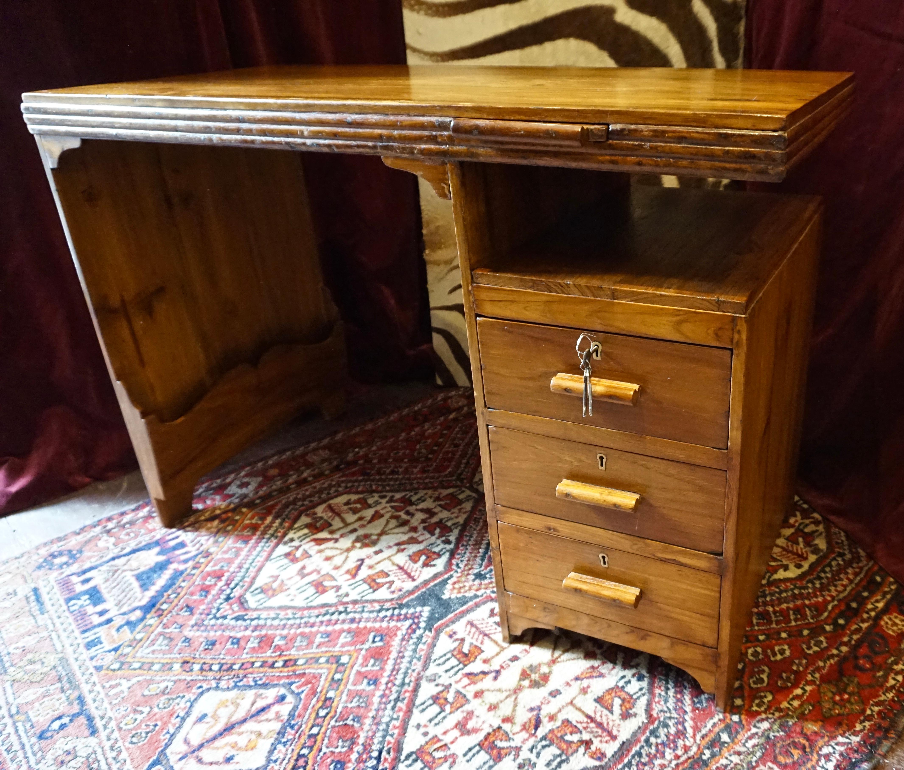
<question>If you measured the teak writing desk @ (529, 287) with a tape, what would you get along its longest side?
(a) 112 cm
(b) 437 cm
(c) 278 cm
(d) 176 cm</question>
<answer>a</answer>
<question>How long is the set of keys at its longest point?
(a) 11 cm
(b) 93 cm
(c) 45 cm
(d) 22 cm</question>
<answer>a</answer>
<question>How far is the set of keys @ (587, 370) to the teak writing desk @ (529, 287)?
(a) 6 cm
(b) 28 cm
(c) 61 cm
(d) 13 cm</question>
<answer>d</answer>
